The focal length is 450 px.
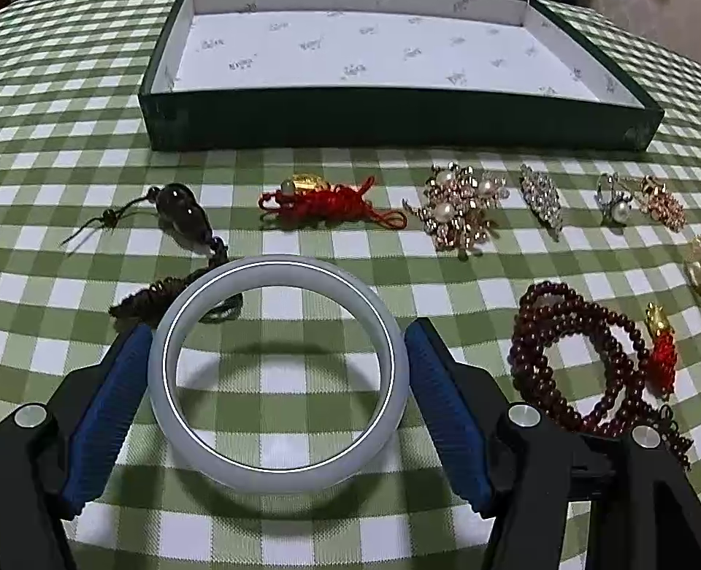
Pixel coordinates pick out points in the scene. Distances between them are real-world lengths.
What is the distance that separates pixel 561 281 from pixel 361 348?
0.322ft

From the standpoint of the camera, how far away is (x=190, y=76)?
25.2 cm

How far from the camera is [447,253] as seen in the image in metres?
0.190

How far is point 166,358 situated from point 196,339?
42 millimetres

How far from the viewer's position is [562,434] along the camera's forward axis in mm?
73

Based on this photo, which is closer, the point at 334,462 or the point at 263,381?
the point at 334,462

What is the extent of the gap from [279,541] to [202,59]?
28.7 cm

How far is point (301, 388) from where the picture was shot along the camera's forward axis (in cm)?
14.7

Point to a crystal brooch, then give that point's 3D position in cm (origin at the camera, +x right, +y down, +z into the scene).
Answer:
[541,195], at (10.0, -4.2, 21.6)

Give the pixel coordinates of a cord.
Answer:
(182,210)

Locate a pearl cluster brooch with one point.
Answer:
[459, 202]

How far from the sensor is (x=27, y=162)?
19.3 centimetres

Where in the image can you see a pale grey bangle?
(278, 374)

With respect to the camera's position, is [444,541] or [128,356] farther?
[444,541]

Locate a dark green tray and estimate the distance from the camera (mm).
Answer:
(397, 122), 216 mm

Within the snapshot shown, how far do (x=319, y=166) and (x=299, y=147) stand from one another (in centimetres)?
1.8

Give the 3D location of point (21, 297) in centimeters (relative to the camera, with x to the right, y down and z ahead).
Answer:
(-13.1, 1.0, 14.7)

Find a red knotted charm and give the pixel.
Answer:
(324, 202)

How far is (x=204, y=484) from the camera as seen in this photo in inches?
4.77

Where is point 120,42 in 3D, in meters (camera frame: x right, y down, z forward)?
(-0.180, -0.189, 0.285)

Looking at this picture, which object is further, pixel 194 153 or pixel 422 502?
pixel 194 153

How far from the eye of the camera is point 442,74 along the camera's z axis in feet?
0.941

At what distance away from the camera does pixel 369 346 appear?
160mm
